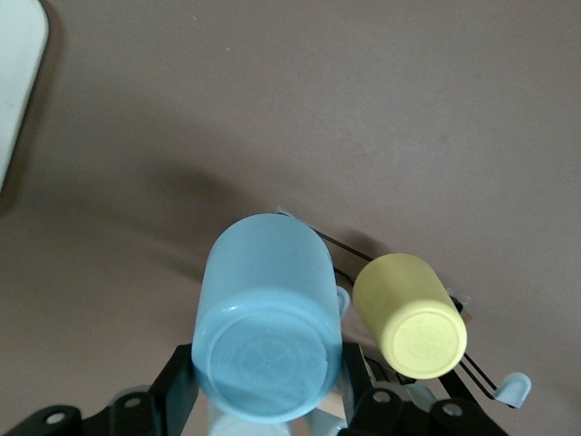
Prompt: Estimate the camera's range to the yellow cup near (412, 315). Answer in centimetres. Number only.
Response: 25.7

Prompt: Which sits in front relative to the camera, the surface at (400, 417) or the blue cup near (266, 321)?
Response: surface at (400, 417)

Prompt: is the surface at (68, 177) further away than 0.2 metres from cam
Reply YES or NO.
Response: YES

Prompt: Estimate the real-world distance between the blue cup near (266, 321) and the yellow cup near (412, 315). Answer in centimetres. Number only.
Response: 15.6

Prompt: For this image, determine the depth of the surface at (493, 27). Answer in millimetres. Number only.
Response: 352

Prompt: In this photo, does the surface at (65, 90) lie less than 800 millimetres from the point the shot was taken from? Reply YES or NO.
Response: YES

